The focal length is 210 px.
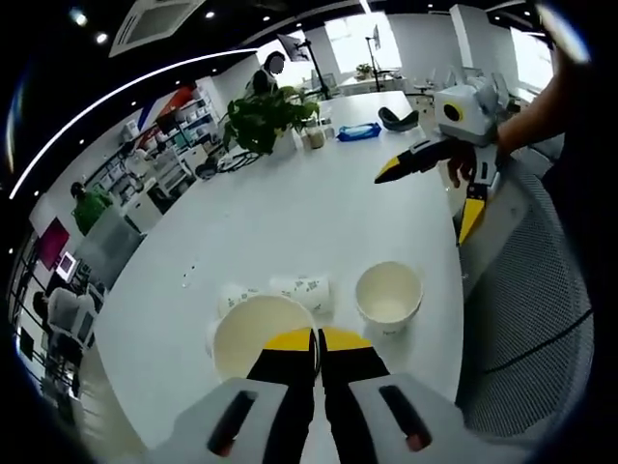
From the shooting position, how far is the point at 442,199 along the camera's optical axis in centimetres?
38.0

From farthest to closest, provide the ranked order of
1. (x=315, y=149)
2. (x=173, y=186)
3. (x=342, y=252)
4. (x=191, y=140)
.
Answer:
(x=191, y=140) > (x=173, y=186) > (x=315, y=149) > (x=342, y=252)

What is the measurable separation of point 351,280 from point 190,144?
13.458 ft

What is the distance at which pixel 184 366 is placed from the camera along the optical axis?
27.1cm

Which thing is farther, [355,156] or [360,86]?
[360,86]

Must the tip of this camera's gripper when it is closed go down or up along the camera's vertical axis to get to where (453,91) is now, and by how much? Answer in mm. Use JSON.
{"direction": "up", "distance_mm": 210}

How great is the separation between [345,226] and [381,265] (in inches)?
8.04

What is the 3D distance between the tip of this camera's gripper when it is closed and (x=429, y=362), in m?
0.205

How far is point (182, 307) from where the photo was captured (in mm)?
380

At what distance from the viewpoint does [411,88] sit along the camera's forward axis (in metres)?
3.532

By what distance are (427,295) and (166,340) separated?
52.8 centimetres

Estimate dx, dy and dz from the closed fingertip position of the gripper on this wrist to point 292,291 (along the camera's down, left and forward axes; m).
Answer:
(0.030, 0.027, 0.141)

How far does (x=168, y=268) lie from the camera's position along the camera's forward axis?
0.509m

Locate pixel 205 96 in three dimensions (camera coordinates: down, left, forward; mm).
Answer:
(-4049, 3259, 4491)

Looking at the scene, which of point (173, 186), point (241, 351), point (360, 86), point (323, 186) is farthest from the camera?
point (360, 86)

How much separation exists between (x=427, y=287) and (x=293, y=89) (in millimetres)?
754

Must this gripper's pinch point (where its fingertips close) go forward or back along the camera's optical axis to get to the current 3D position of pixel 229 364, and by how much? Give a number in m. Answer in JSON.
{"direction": "back", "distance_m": 0.027}

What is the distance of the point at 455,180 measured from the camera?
24.2 cm

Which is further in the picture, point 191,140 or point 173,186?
point 191,140

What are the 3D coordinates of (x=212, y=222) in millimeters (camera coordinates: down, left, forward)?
(-28, 324, 600)

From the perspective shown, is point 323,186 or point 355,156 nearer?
point 323,186

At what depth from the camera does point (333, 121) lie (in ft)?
3.321

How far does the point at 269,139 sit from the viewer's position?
70.9cm

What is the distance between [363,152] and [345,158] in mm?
66

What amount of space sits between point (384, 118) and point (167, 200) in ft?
9.466

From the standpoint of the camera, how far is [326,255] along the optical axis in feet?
1.233

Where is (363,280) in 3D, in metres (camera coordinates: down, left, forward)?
(0.053, -0.053, 0.212)
